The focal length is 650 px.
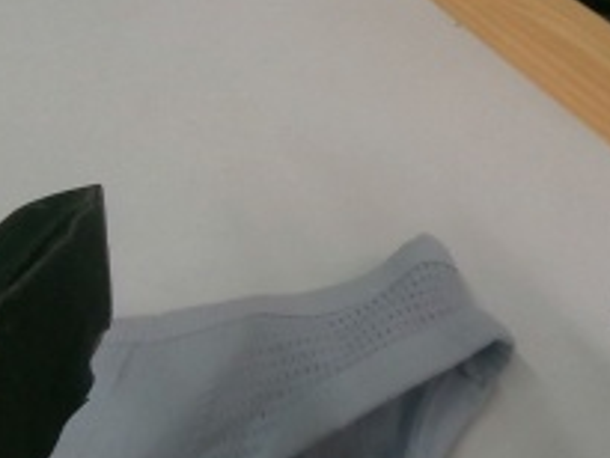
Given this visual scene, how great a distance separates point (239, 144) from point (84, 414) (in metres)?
0.146

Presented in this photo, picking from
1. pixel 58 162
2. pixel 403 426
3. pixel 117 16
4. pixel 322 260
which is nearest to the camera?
pixel 403 426

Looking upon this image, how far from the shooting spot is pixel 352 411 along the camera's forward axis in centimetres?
17.6

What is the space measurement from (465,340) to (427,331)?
0.037 feet

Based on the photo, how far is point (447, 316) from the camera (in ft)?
0.648

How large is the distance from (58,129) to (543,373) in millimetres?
222

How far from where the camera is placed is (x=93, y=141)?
0.283 meters

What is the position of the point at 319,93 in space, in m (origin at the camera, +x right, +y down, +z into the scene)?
(0.007, -0.064, 0.302)

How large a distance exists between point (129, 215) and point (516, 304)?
5.95 inches

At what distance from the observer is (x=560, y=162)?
276 millimetres

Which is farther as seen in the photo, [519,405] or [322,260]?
[322,260]

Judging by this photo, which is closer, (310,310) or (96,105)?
(310,310)

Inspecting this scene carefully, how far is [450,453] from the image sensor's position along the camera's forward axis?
7.95 inches

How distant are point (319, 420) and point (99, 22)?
253mm

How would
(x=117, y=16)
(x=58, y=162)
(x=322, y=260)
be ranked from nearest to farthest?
(x=322, y=260), (x=58, y=162), (x=117, y=16)

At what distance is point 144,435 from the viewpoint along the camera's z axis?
16.6cm

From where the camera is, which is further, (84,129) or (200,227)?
(84,129)

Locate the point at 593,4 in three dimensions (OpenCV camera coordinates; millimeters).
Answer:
(642, -500, 1406)

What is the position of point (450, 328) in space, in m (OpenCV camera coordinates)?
(0.043, 0.029, 0.194)

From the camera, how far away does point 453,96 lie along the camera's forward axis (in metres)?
0.301

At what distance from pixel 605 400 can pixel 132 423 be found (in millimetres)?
148

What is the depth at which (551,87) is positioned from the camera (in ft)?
1.090

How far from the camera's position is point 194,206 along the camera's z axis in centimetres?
26.1
